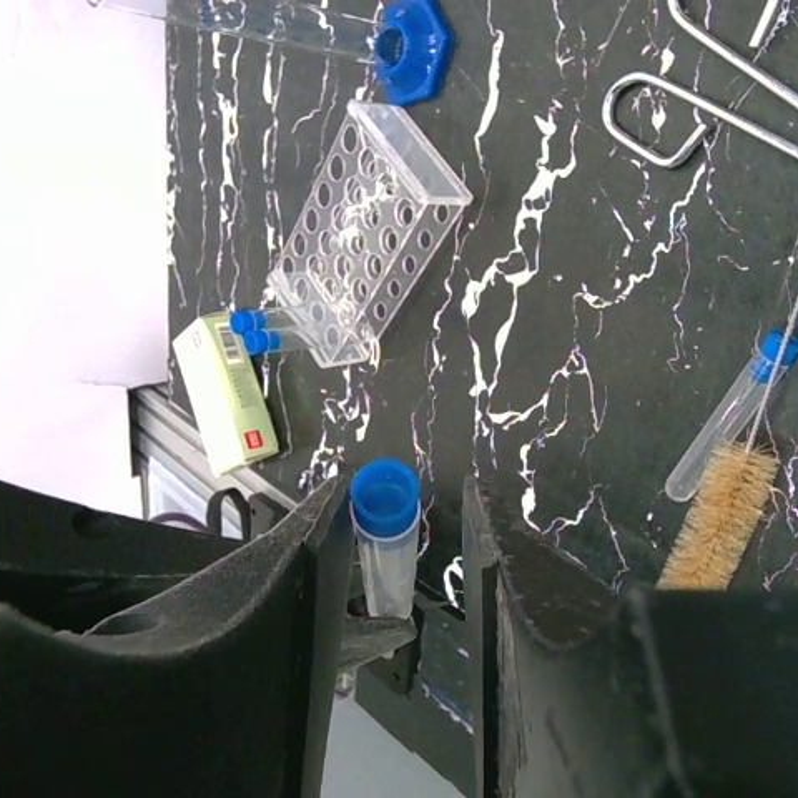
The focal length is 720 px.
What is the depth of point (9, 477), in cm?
65.8
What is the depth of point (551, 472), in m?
0.368
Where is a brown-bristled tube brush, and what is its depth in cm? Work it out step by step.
Position in the image: (737, 482)
Endpoints: (690, 509), (751, 535)
Size in pixels = √((751 - 690)² + (535 - 509)²) = 66 px
Physical size ≈ 2.5 cm
Depth = focal length × physical size / size in pixels = 720 × 2.5 / 66 = 27.3 cm
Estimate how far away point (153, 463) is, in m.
0.730
